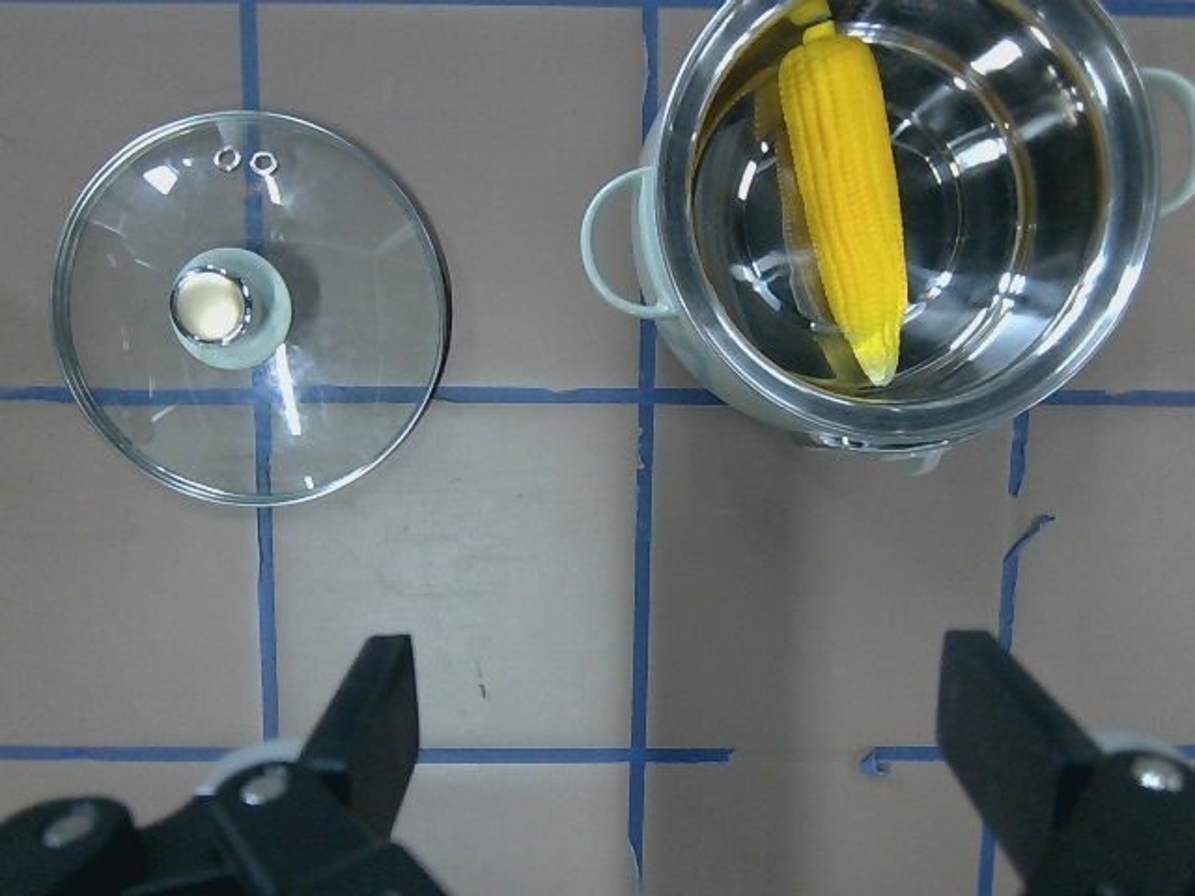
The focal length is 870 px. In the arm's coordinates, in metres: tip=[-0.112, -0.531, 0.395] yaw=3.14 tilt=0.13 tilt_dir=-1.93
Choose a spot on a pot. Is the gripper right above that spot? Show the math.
Pot: pixel (1018, 101)
Spot straight below the gripper: (619, 452)
Gap right in the picture: about 0.211 m
Gap up in the picture: about 0.189 m
Picture right, in the arm's axes = (cos(yaw), sin(yaw)) = (cos(3.14), sin(3.14)) = (-1.000, 0.002)
Picture up, in the arm's axes = (-sin(yaw), cos(yaw)) = (-0.002, -1.000)
Move = gap right * picture right + gap up * picture up = 0.211 * (-1.000, 0.002) + 0.189 * (-0.002, -1.000) = (-0.211, -0.189) m
Goal = tip + move = (-0.112, -0.531) + (-0.211, -0.189) = (-0.323, -0.720) m
Length of the move = sqrt((-0.211)^2 + (-0.189)^2) = 0.283 m
Lined up (within 0.02 m)? 0.283 >= 0.02, so no
